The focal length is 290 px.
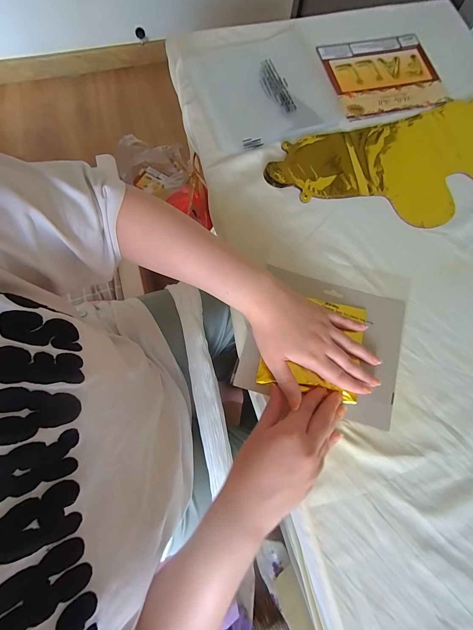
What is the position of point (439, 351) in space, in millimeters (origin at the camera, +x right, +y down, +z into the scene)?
(260, 46, 370)

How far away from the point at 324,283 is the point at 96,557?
1.175ft

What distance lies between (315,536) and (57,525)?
0.838ft

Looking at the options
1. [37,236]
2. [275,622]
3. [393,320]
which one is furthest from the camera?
[275,622]

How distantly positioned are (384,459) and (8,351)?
1.243 feet

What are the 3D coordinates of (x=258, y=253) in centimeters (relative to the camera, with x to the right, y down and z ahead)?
(3.0, -8.3, 39.0)

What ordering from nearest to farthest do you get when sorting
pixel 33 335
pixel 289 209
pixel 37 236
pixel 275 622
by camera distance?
pixel 33 335, pixel 37 236, pixel 289 209, pixel 275 622

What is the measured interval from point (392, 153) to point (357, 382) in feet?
1.207

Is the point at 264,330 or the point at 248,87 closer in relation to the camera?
the point at 264,330

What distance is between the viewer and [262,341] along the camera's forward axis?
0.324 m

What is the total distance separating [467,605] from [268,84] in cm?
72.1

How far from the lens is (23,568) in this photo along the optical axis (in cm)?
17.0

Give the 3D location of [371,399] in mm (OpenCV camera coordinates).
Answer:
(165, 103, 352)

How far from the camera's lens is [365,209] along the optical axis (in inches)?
16.64

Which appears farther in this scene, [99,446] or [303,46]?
[303,46]

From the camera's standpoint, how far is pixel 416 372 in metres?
0.361

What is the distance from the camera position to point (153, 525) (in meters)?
0.282

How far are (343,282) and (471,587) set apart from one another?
354 millimetres

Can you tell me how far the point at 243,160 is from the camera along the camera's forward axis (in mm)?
433

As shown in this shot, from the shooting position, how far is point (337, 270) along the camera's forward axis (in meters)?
0.399

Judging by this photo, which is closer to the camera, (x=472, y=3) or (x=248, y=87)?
(x=248, y=87)

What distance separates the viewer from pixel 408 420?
34.5 cm

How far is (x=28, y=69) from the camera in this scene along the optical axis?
137.9 centimetres
